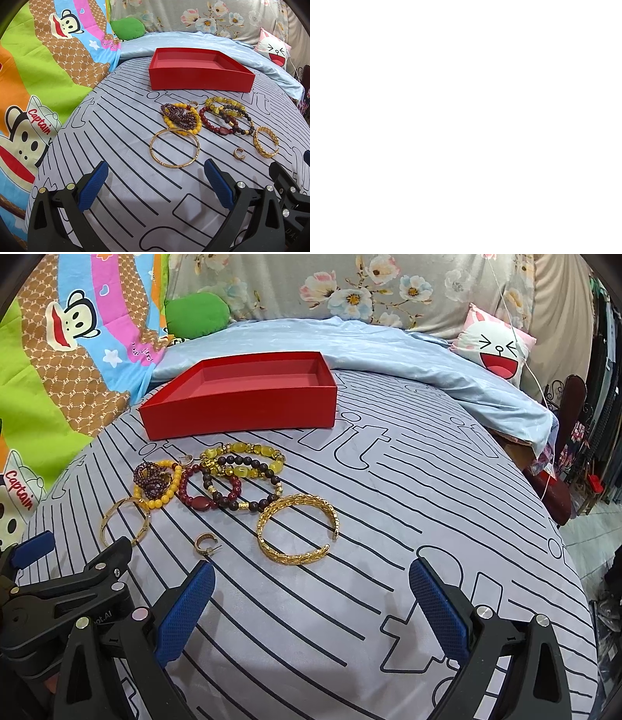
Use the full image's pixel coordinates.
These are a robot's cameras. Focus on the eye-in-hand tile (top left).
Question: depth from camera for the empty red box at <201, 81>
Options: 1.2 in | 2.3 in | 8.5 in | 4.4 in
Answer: 8.5 in

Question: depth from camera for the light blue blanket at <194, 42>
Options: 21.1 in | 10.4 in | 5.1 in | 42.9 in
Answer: 21.1 in

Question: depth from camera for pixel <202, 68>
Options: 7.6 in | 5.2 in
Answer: 7.6 in

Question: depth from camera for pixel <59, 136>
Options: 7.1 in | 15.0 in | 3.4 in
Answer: 7.1 in

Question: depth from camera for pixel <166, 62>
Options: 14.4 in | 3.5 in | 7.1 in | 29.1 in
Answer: 14.4 in

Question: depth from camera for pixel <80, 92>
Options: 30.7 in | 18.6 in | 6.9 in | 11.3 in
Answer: 11.3 in

